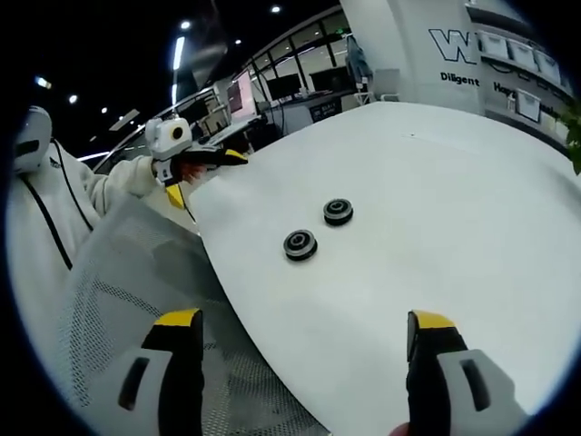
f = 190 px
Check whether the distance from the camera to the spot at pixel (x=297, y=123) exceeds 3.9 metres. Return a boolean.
False
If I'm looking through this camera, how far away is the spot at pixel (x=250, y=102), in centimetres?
About 71.0 centimetres.
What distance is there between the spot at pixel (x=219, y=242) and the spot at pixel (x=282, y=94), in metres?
approx 2.618 metres
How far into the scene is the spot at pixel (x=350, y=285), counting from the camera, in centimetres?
The camera is 20.1 centimetres from the spot at pixel (x=350, y=285).
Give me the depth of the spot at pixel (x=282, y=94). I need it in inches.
The spot at pixel (x=282, y=94) sits about 87.7 inches away.
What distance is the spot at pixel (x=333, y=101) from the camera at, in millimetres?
1941 millimetres or so.
